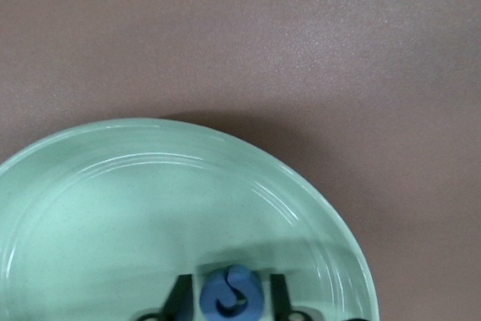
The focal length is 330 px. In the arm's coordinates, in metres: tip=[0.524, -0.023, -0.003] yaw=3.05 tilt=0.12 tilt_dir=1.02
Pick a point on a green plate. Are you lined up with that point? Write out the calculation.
Green plate: at (110, 208)
Spot straight below the gripper: (230, 291)
Error right in the image ≈ -0.056 m
Error up in the image ≈ 0.043 m
Image right, in the arm's axes = (cos(yaw), sin(yaw)) = (cos(3.05), sin(3.05)) = (-0.996, 0.091)
Image up, in the arm's axes = (-sin(yaw), cos(yaw)) = (-0.091, -0.996)
Move = error right * image right + error up * image up = -0.056 * (-0.996, 0.091) + 0.043 * (-0.091, -0.996) = (0.052, -0.048) m
New position = tip + move = (0.524, -0.023) + (0.052, -0.048) = (0.576, -0.071) m
Distance to move = sqrt(0.052^2 + (-0.048)^2) = 0.071 m
Lined up (within 0.02 m)? 0.071 >= 0.02, so no
